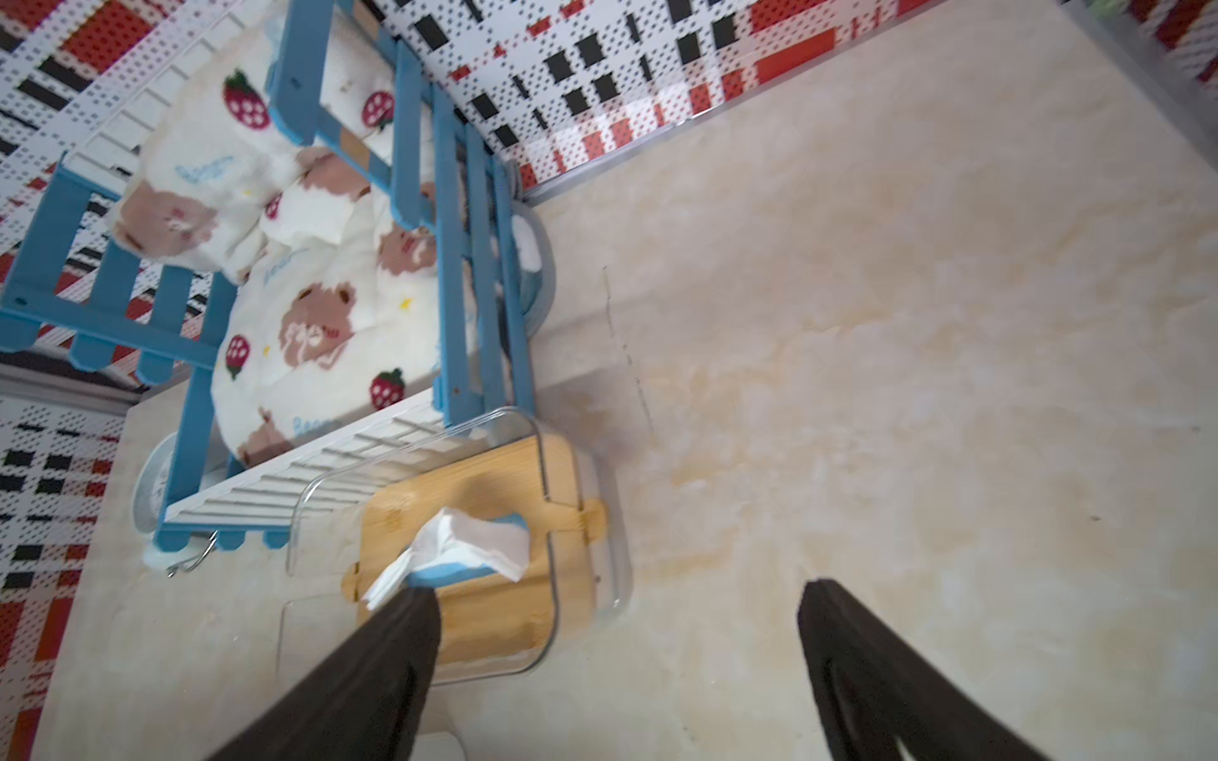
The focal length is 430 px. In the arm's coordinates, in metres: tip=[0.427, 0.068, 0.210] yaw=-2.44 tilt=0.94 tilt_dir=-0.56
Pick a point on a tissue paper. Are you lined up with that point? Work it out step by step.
Tissue paper: at (458, 540)
Where the gripper would land, going straight down: (735, 591)
Gap right in the image ≈ -0.130 m
Gap up in the image ≈ 0.022 m
Image right, in the arm's axes = (cos(yaw), sin(yaw)) = (cos(-2.44), sin(-2.44)) = (-0.764, -0.645)
Image up, in the arm's axes = (-sin(yaw), cos(yaw)) = (0.645, -0.764)
Move = gap right * image right + gap up * image up = -0.130 * (-0.764, -0.645) + 0.022 * (0.645, -0.764) = (0.114, 0.067) m
New position = tip + move = (0.427, 0.068) + (0.114, 0.067) = (0.541, 0.135) m
Distance to move = sqrt(0.114^2 + 0.067^2) = 0.132 m
Lined up (within 0.02 m)? 0.132 >= 0.02, so no
